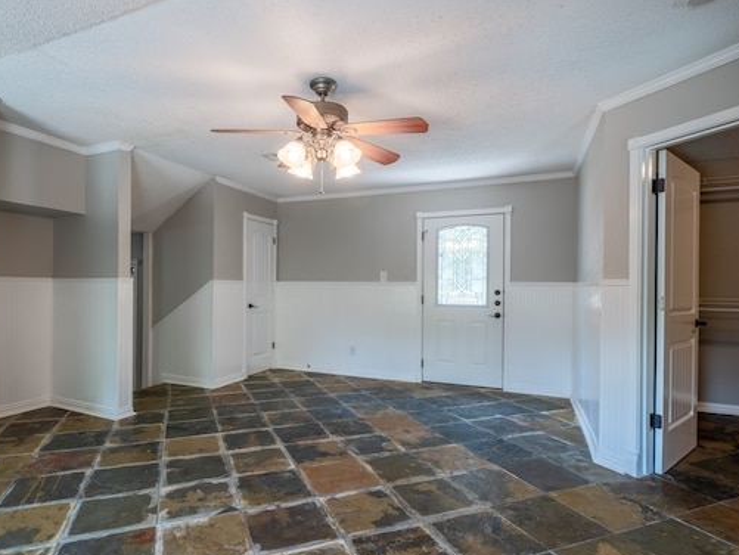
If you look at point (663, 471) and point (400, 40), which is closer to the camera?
point (400, 40)

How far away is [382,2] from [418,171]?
272cm

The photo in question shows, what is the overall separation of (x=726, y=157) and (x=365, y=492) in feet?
13.1

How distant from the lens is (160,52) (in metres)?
2.15

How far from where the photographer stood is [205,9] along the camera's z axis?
1830 mm

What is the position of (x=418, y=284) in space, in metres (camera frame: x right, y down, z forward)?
(0.54, 0.08, 5.16)

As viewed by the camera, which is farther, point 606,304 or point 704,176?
point 704,176

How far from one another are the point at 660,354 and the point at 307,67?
263cm

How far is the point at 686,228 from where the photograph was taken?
3.02 m

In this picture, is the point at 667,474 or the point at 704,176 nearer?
the point at 667,474

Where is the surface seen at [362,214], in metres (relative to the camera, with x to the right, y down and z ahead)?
(-0.11, -0.76, 5.41)

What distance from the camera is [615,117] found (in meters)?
2.89

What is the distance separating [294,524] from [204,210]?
3491 millimetres

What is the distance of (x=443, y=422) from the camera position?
12.1 ft

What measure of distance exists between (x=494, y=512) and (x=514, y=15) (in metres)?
2.34

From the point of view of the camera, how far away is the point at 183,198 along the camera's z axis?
15.3 ft

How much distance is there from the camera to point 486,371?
492 cm

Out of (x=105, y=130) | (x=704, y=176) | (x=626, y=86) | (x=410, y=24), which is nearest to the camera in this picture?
(x=410, y=24)

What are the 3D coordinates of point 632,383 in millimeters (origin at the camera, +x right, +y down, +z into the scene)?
(1573, 641, 2784)

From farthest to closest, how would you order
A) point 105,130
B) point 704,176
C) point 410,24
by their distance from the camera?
1. point 704,176
2. point 105,130
3. point 410,24

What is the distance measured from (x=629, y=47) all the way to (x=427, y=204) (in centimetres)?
295

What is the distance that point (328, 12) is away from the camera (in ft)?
6.19

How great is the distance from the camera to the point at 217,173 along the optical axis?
4505mm
